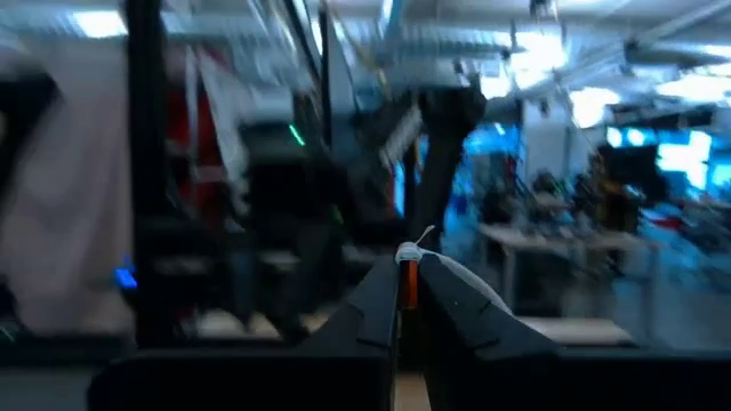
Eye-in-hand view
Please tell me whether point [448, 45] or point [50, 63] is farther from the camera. point [448, 45]
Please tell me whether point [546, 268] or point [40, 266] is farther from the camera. point [546, 268]
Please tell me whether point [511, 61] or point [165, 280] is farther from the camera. point [511, 61]
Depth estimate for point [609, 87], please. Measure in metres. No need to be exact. About 4.6 metres from the camera.
